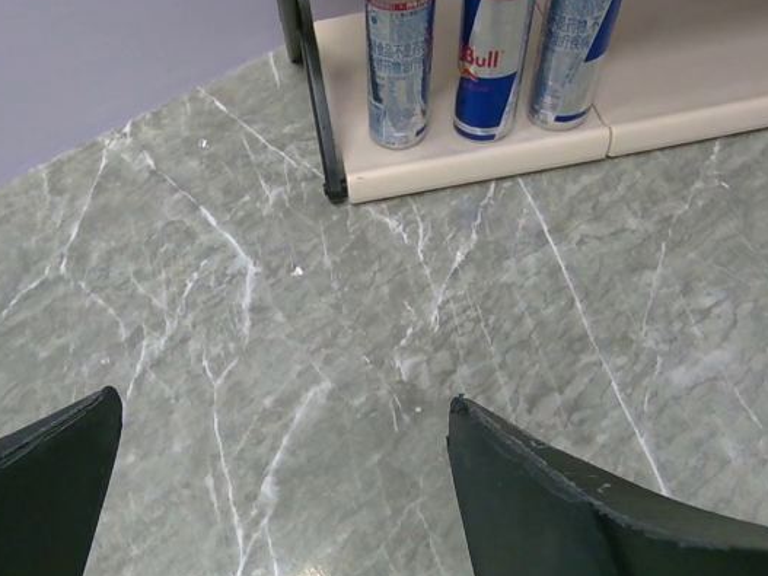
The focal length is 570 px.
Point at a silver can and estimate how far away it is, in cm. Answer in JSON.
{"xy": [400, 15], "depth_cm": 40.5}
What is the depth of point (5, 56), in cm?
52.6
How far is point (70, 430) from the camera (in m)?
0.119
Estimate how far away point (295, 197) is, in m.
0.533
